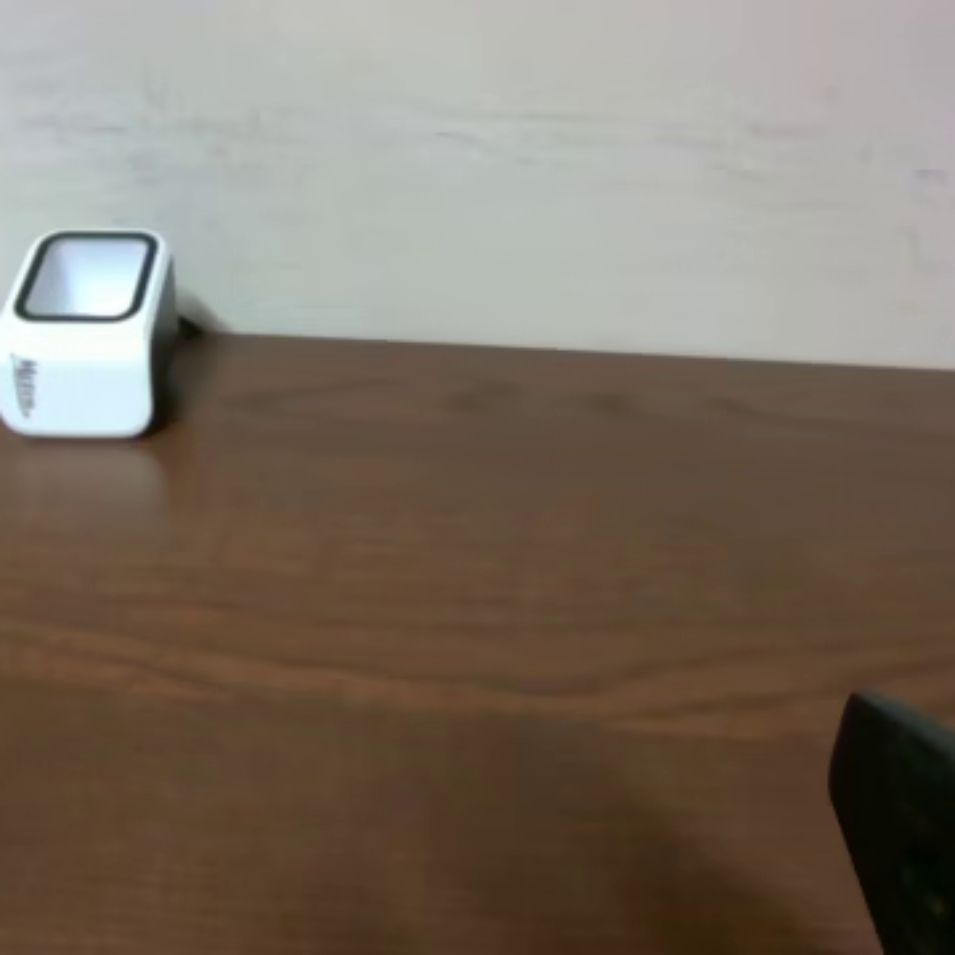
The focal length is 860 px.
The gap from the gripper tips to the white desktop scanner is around 16.7 inches.
